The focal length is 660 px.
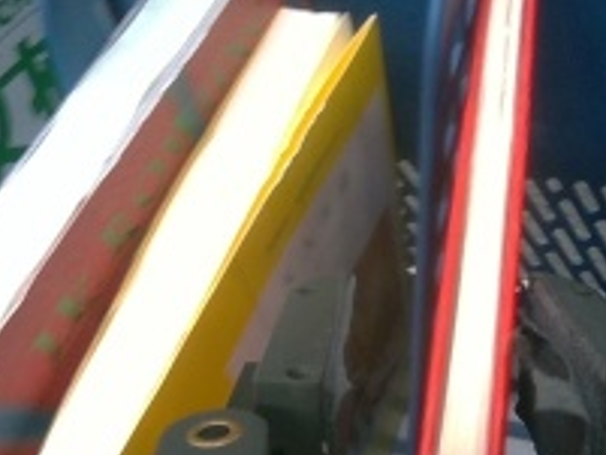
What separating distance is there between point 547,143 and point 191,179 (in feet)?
0.47

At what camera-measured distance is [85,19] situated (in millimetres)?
157

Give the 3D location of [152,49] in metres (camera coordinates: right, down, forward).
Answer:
(-0.034, -0.041, 0.161)

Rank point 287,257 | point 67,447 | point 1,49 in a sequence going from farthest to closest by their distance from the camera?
point 1,49 > point 287,257 > point 67,447

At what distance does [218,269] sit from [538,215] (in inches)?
6.88

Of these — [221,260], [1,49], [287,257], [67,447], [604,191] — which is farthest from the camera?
[604,191]

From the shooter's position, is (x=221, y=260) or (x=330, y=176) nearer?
(x=221, y=260)

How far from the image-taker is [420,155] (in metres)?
0.12

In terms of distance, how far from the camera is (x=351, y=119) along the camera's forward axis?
0.619ft

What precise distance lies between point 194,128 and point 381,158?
7.5cm

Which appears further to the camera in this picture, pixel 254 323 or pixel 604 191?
pixel 604 191

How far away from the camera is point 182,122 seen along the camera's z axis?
0.16 meters

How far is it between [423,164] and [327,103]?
0.06 meters

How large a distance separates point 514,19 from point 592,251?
17.4 centimetres

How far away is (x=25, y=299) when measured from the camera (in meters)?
0.12

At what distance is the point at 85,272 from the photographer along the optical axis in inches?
5.40

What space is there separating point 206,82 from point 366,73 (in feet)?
0.17

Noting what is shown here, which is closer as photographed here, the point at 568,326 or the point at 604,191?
the point at 568,326

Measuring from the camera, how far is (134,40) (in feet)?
0.54

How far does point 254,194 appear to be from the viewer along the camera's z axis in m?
0.15

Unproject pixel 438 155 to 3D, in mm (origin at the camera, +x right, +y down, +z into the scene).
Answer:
(30, -16, 142)

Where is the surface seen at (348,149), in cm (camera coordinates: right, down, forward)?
(1.4, -2.2, 19.1)

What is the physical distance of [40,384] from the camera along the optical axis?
12.9cm
